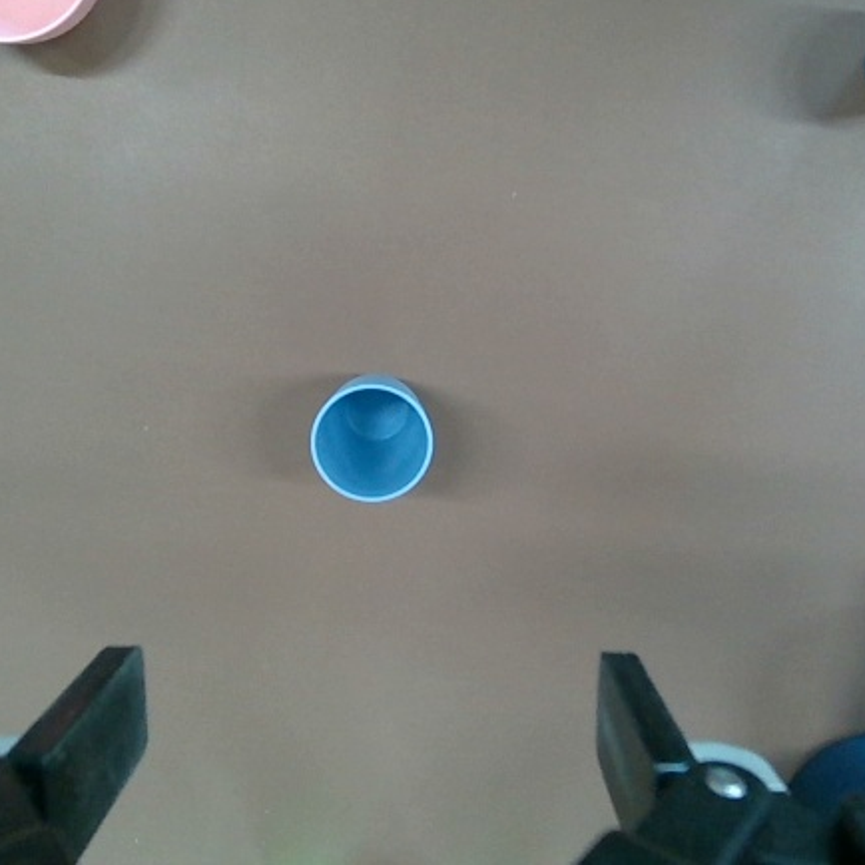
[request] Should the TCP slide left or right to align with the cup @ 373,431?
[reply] Left.
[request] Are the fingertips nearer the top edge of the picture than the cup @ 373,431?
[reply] No.
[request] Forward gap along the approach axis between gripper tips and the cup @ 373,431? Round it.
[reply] 0.44 meters.
